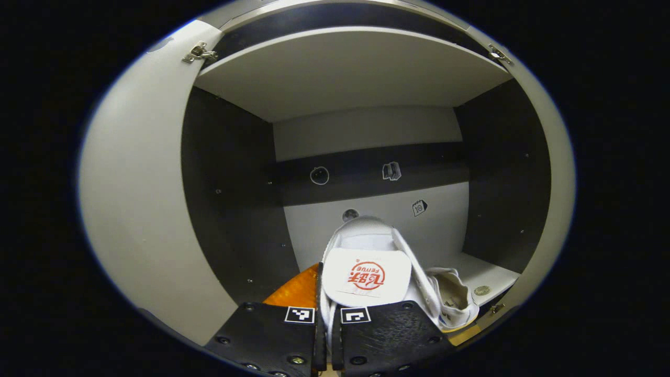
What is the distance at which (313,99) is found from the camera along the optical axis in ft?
0.906

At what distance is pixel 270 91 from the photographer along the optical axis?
0.731ft

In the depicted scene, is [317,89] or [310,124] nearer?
[317,89]

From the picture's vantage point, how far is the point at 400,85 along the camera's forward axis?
23.8 cm

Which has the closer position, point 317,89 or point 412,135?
point 317,89

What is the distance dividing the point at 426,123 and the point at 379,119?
0.126 metres

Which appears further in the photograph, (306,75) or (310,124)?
(310,124)

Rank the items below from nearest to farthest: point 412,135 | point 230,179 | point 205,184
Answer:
1. point 205,184
2. point 230,179
3. point 412,135

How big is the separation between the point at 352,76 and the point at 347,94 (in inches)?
2.35

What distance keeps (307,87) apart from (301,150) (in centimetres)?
16.4

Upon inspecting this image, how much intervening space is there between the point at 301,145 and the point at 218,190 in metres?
0.224

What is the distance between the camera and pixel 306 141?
0.362 m

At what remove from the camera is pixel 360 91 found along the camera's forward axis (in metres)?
0.261

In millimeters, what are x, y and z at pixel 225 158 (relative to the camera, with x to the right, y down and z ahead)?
(-166, -56, 214)

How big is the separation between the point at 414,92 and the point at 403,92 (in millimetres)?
24

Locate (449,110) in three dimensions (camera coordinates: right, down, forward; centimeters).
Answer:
(32.4, -25.6, 33.5)

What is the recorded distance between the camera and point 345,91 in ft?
0.847

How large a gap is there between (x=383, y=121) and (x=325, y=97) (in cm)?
15.7

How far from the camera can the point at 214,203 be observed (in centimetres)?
18.5

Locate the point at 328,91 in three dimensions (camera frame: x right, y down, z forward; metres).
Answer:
(-0.010, -0.203, 0.256)

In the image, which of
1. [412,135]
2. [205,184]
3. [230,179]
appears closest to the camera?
[205,184]

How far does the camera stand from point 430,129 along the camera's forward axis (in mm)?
348

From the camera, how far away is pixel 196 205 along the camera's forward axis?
152mm
